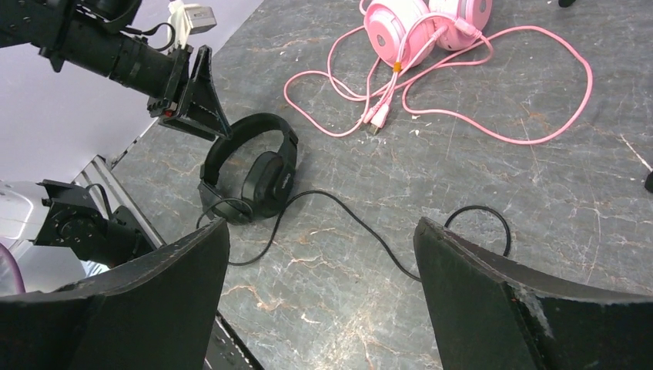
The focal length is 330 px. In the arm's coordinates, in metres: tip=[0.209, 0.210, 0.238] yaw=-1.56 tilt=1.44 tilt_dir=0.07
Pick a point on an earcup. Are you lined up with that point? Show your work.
Earcup: at (386, 28)
Spot straight below the gripper: (413, 312)
Offset right in the picture ≈ 0.025 m, ignoring height (the point only appears left of the landing spot because of the viewpoint)
Offset up in the picture ≈ 0.324 m
Picture right, in the arm's axes = (cos(yaw), sin(yaw)) = (cos(-1.56), sin(-1.56)) = (0.011, -1.000)
Picture up, in the arm's axes = (-sin(yaw), cos(yaw)) = (1.000, 0.011)
Move = offset right × picture right + offset up × picture up = 0.025 × (0.011, -1.000) + 0.324 × (1.000, 0.011) = (0.324, -0.021) m
Target = tip + move = (0.209, 0.210) + (0.324, -0.021) = (0.533, 0.189) m
Distance to move = √(0.324² + (-0.021)²) = 0.325 m
Lined up (within 0.02 m)? 0.325 ≥ 0.02, so no
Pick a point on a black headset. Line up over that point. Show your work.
Black headset: at (268, 183)
Spot straight below the gripper: (413, 312)
Offset right in the picture ≈ -0.146 m
Offset up in the picture ≈ 0.152 m
Picture right, in the arm's axes = (cos(yaw), sin(yaw)) = (cos(-1.56), sin(-1.56)) = (0.011, -1.000)
Picture up, in the arm's axes = (-sin(yaw), cos(yaw)) = (1.000, 0.011)
Move = offset right × picture right + offset up × picture up = -0.146 × (0.011, -1.000) + 0.152 × (1.000, 0.011) = (0.150, 0.148) m
Target = tip + move = (0.209, 0.210) + (0.150, 0.148) = (0.359, 0.358) m
Distance to move = √(0.150² + 0.148²) = 0.211 m
Lined up before the move (within 0.02 m)? 0.211 ≥ 0.02, so no
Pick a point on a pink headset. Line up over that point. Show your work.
Pink headset: at (406, 26)
Spot straight below the gripper: (413, 312)
Offset right in the picture ≈ 0.050 m, ignoring height (the point only appears left of the landing spot because of the viewpoint)
Offset up in the picture ≈ 0.309 m
Picture right, in the arm's axes = (cos(yaw), sin(yaw)) = (cos(-1.56), sin(-1.56)) = (0.011, -1.000)
Picture up, in the arm's axes = (-sin(yaw), cos(yaw)) = (1.000, 0.011)
Move = offset right × picture right + offset up × picture up = 0.050 × (0.011, -1.000) + 0.309 × (1.000, 0.011) = (0.310, -0.047) m
Target = tip + move = (0.209, 0.210) + (0.310, -0.047) = (0.519, 0.163) m
Distance to move = √(0.310² + (-0.047)²) = 0.314 m
Lined up before the move (within 0.02 m)? 0.314 ≥ 0.02, so no
